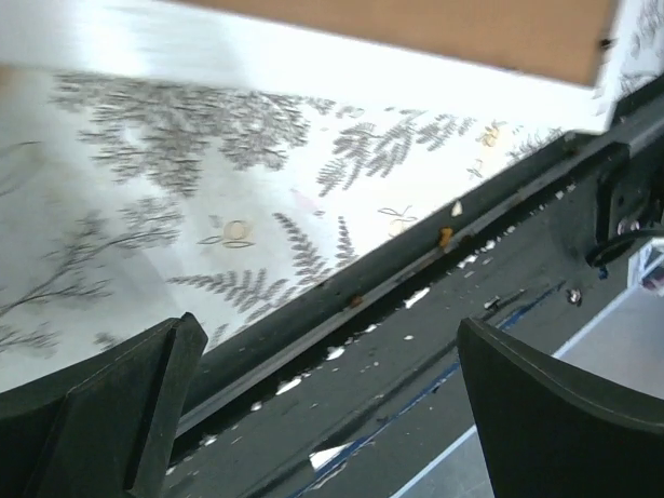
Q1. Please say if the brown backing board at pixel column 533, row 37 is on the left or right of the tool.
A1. right

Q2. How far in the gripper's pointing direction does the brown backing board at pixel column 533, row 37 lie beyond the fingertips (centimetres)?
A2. 13 centimetres

